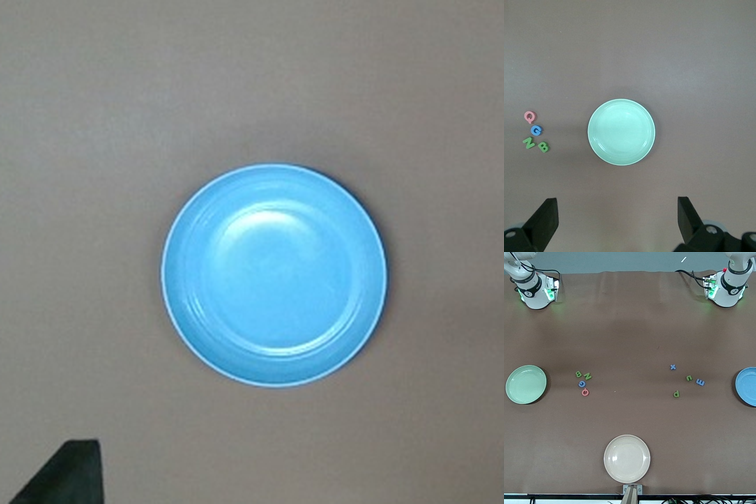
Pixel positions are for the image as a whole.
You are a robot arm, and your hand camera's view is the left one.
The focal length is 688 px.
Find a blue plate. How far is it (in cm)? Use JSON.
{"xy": [275, 275], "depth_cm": 62.4}
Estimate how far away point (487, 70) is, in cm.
60.6
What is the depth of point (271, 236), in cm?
62.1
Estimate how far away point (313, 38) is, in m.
0.61
